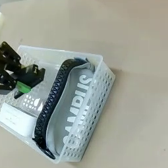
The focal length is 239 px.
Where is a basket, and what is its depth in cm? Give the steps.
Pixel: (100, 99)
Endpoints: (31, 146), (71, 51)
Size in pixels = √((71 - 31)² + (146 - 51)²) = 103 px
Physical size ≈ 21.4 cm
Depth = focal length · physical size / size in pixels = 239 · 21.4 / 103 = 49.7 cm
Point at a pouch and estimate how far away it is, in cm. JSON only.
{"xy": [74, 107], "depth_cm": 45.1}
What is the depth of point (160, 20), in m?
0.44
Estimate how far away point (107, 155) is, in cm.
43.8
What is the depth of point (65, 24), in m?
0.64
